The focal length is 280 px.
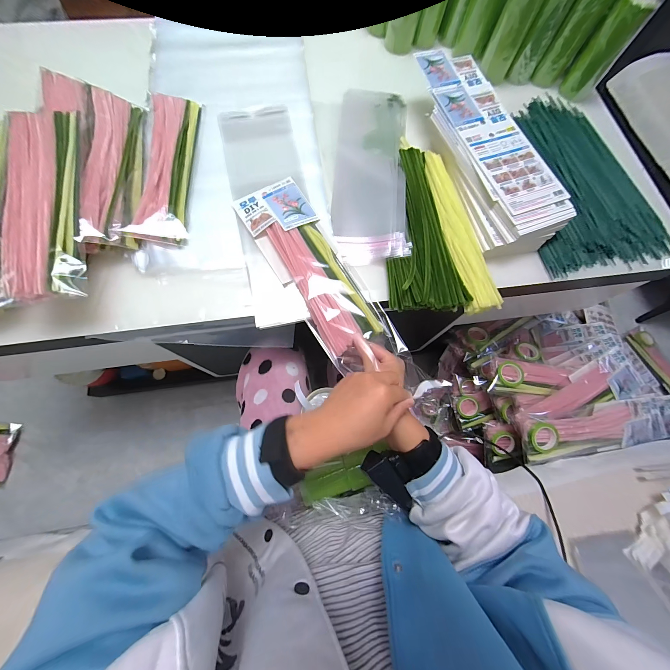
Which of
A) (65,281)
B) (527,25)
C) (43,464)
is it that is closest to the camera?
(65,281)

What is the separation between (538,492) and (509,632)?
1.393ft

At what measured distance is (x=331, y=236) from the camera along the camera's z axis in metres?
0.456

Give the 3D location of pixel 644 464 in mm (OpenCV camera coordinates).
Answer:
(626, 262, 570)

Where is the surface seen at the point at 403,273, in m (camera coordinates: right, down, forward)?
(0.107, -0.096, 0.441)

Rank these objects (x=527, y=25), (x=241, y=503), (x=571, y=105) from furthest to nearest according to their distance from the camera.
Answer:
1. (x=571, y=105)
2. (x=527, y=25)
3. (x=241, y=503)

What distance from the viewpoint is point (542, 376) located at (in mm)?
702

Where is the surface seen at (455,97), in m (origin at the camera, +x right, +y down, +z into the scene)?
(0.215, -0.423, 0.502)

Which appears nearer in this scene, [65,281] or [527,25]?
[65,281]

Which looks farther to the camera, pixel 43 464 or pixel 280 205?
pixel 43 464

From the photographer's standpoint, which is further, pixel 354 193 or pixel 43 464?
pixel 43 464

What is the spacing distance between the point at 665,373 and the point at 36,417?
2125mm

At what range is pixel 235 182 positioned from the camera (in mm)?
493

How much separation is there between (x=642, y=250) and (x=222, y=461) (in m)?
0.751

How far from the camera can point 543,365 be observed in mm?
726

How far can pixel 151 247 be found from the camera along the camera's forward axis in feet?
1.440

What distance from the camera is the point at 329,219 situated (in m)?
0.472

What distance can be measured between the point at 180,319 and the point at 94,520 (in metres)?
0.262

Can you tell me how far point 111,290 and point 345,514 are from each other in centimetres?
48.2

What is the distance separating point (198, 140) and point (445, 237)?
1.568 ft

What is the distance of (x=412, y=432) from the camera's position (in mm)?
336

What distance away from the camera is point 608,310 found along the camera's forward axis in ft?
3.351

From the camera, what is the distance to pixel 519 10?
531 millimetres
